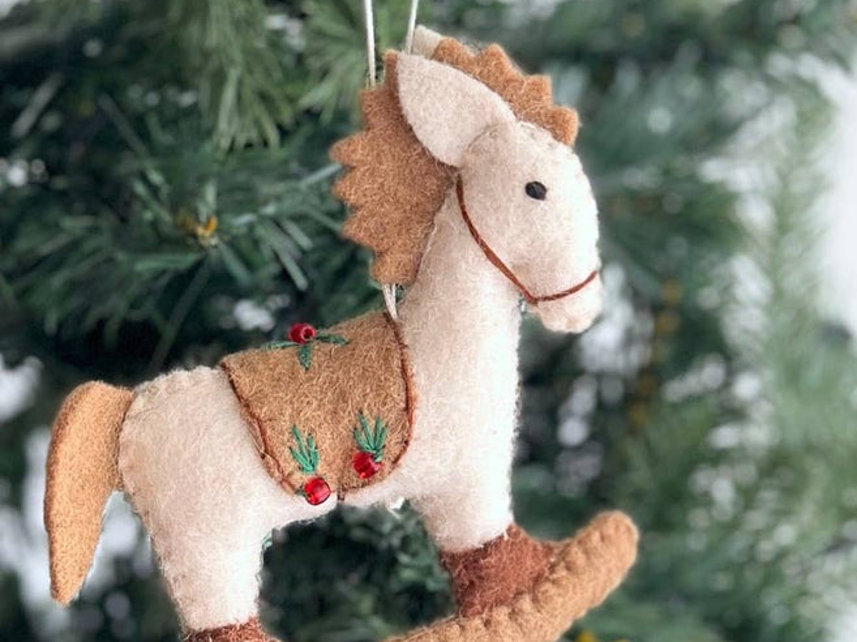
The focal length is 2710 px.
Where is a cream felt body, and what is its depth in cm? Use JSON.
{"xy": [444, 338], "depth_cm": 43.3}
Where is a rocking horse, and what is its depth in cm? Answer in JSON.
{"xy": [367, 424], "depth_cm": 42.6}
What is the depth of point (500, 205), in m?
0.431
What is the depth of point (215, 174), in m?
0.485
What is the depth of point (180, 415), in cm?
42.5
